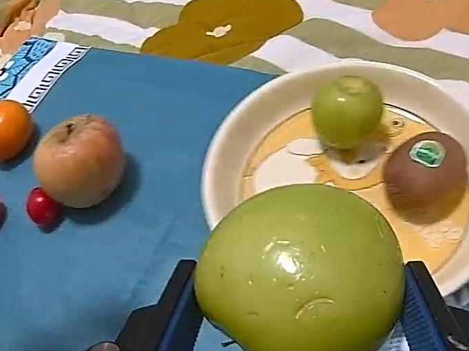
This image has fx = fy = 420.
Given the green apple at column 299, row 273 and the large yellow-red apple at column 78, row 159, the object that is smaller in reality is the green apple.
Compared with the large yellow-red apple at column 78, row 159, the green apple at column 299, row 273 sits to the right in the photo.
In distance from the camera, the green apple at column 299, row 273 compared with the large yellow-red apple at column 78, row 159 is closer.
